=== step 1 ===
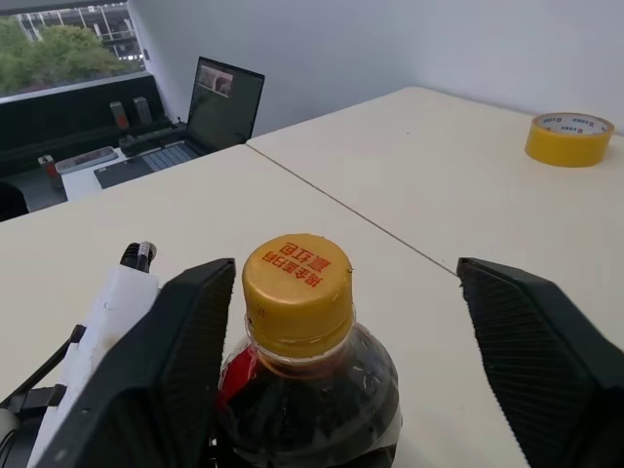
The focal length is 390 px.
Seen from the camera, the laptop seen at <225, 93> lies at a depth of 95.4 cm.
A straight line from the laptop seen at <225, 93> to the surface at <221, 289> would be 95.8 cm long.
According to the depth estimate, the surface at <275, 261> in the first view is 9.0 cm from the camera.
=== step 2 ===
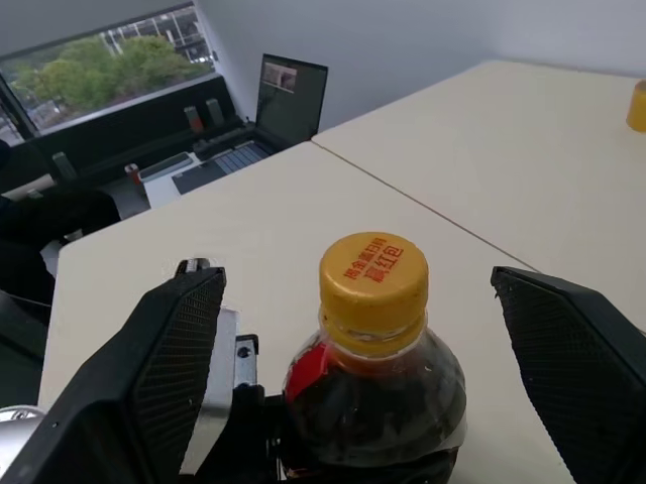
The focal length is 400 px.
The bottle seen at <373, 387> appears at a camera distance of 10.7 cm.
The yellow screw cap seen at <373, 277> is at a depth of 8.9 cm.
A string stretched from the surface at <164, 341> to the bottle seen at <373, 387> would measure 6.3 cm.
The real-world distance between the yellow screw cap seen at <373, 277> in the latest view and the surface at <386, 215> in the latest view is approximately 36.9 cm.
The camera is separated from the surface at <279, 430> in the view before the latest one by 10.2 cm.
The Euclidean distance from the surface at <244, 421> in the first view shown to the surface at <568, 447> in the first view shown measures 7.6 cm.
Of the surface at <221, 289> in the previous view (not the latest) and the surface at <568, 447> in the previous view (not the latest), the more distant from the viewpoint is the surface at <221, 289> in the previous view (not the latest).
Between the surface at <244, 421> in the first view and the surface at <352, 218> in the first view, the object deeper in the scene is the surface at <352, 218> in the first view.
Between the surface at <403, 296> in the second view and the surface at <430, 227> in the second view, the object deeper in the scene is the surface at <430, 227> in the second view.
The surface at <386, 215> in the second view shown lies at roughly 45.0 cm from the camera.
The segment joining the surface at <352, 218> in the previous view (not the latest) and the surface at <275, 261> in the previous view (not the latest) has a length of 36.0 cm.
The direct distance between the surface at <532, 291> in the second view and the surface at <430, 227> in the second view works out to 33.4 cm.
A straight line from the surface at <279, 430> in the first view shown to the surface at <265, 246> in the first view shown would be 5.1 cm long.
